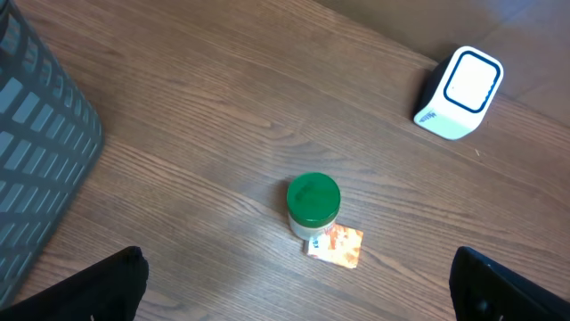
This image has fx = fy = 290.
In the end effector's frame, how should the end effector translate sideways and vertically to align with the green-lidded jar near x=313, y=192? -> 34 millimeters to the right, 118 millimeters down
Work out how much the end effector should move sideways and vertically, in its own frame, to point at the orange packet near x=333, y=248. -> 67 millimeters to the right, 215 millimeters down
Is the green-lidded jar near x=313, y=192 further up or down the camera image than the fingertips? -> up
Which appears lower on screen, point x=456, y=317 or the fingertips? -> point x=456, y=317
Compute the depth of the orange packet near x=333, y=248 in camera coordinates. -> 403 millimeters
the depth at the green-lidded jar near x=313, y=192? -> 354 millimeters
